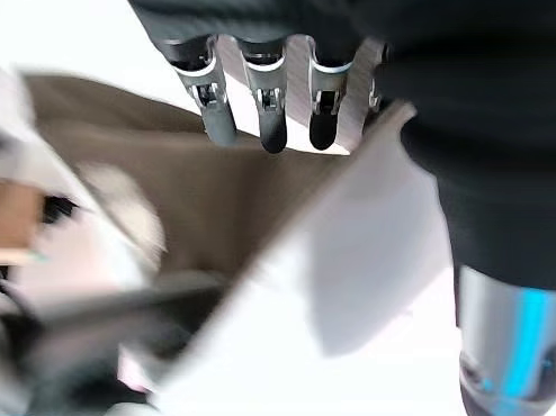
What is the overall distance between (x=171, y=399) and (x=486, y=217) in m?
0.26

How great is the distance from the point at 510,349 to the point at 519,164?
0.334ft

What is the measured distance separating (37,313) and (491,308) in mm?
250

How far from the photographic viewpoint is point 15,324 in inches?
8.18

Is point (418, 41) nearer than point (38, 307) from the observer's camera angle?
Yes

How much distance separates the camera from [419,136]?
0.291 feet

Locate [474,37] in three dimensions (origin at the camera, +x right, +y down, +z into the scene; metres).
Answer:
(0.034, -0.030, 0.064)

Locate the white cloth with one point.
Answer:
(335, 305)

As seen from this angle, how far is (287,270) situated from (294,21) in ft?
0.44

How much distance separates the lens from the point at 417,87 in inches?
3.00

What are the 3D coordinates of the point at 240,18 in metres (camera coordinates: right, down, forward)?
(-0.010, -0.052, 0.101)

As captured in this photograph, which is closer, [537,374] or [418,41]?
[418,41]

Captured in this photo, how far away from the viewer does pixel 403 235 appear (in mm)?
194

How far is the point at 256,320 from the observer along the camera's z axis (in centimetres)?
22.4

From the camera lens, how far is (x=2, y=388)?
188mm

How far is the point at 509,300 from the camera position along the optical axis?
126 millimetres

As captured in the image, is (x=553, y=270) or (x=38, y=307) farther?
(x=38, y=307)

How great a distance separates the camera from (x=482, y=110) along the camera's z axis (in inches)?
2.68
